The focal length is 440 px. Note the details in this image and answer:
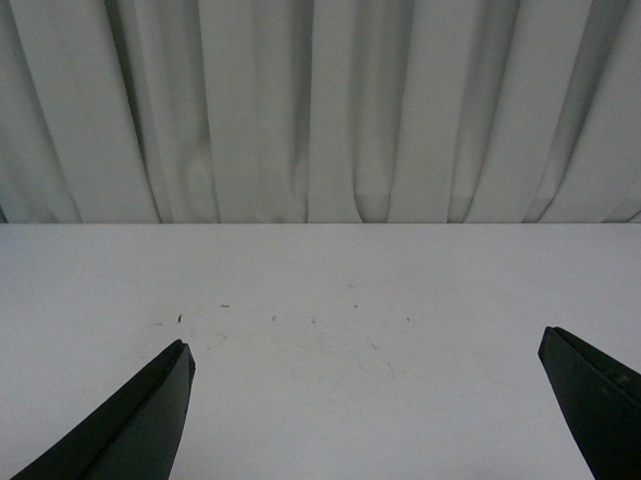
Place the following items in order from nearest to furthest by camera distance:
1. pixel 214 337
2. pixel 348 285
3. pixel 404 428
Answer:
pixel 404 428, pixel 214 337, pixel 348 285

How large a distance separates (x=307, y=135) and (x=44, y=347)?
15.92 inches

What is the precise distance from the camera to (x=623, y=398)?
76 millimetres

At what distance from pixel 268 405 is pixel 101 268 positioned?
34.5cm

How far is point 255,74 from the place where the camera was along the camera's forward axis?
53.9 cm

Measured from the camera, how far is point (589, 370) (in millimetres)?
84

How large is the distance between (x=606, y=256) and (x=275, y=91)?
1.723ft

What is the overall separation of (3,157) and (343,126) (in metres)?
0.48

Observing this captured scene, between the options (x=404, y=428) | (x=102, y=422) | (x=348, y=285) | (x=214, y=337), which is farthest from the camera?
(x=348, y=285)

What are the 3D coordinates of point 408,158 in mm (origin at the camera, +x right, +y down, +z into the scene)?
(121, -112, 599)

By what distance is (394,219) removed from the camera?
2.115 feet

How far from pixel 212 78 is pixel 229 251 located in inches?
9.49

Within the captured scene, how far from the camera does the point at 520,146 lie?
589 millimetres

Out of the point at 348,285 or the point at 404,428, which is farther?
the point at 348,285

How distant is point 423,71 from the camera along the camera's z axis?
537mm

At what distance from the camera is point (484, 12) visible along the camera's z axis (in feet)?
1.69

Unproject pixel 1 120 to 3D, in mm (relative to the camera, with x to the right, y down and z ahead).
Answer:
(-427, -160, 569)

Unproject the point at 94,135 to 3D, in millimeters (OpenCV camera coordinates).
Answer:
(-304, -140, 575)

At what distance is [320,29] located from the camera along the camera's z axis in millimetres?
506

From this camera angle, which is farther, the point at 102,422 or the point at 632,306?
the point at 632,306

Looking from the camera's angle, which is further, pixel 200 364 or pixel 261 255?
pixel 261 255

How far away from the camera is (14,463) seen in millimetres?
341

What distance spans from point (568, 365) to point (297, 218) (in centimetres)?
55.9
